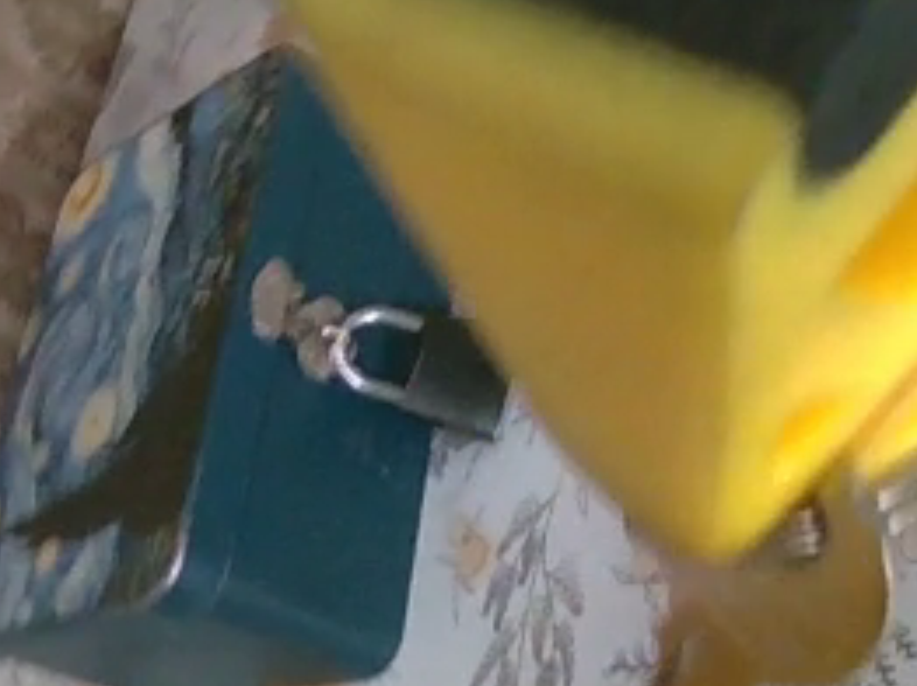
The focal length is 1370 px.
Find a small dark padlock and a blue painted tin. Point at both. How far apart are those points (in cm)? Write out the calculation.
Small dark padlock: pixel (453, 386), depth: about 37.4 cm
Blue painted tin: pixel (194, 512), depth: about 33.2 cm
Offset in the image plane: about 7.0 cm
Depth offset = 37.4 - 33.2 = 4.2 cm
Total distance = sqrt(offset in the image plane^2 + depth offset^2) = sqrt(7.0^2 + 4.2^2) = 8.2 cm
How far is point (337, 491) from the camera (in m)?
0.370
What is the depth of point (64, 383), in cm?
41.3
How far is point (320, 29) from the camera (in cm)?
6.6
